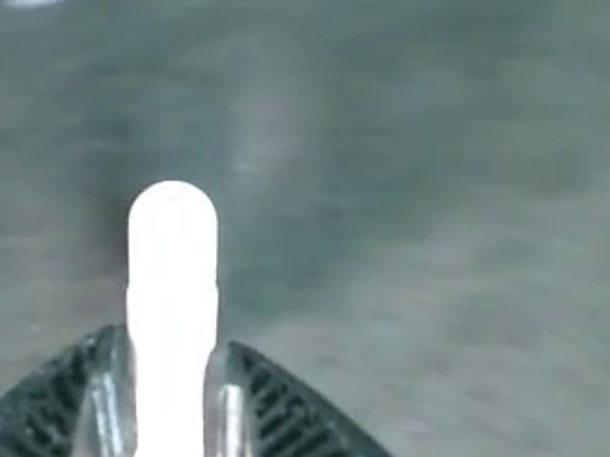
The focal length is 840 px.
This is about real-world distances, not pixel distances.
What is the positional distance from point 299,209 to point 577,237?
44 mm

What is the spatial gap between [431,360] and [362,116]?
0.154 feet

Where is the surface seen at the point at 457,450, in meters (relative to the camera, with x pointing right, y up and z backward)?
(0.027, -0.040, -0.160)

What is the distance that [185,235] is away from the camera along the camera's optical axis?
0.440 ft

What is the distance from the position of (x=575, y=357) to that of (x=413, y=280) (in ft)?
0.106

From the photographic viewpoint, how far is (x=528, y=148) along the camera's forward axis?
132 mm

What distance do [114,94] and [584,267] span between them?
0.079m

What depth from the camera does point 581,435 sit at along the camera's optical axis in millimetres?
160

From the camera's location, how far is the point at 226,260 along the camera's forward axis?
13.7cm

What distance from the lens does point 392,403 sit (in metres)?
0.154

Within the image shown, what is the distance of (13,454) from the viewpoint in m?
0.101

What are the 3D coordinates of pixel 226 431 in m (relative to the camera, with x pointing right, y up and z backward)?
(-0.011, -0.029, -0.122)

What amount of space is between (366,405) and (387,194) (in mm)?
42

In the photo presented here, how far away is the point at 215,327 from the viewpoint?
13.6 centimetres

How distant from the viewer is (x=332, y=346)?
0.148 m

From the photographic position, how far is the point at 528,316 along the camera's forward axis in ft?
0.481

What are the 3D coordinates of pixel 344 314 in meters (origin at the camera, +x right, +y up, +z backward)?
(0.006, -0.014, -0.144)
